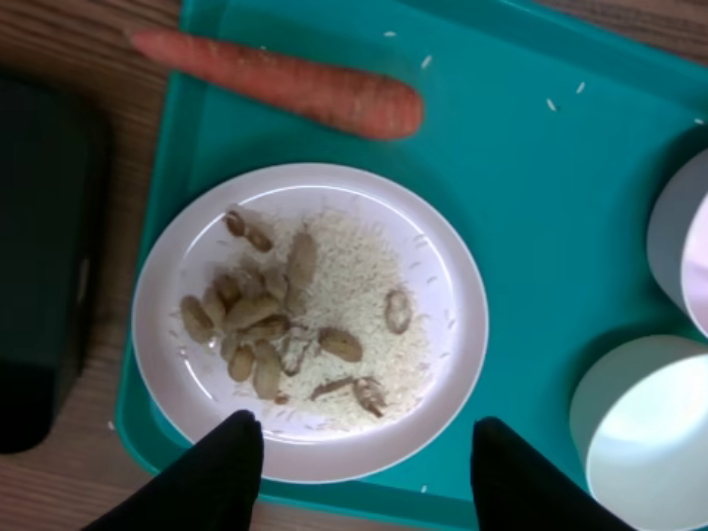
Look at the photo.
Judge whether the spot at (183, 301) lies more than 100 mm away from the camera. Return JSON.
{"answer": true}
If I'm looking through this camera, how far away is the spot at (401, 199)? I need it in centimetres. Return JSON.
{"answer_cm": 24}
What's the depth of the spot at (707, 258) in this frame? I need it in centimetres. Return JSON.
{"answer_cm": 27}
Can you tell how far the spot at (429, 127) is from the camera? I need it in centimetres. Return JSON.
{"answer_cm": 24}
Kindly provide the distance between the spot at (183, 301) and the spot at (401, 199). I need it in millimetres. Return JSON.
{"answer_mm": 127}
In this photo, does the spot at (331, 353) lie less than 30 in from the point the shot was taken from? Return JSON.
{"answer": true}
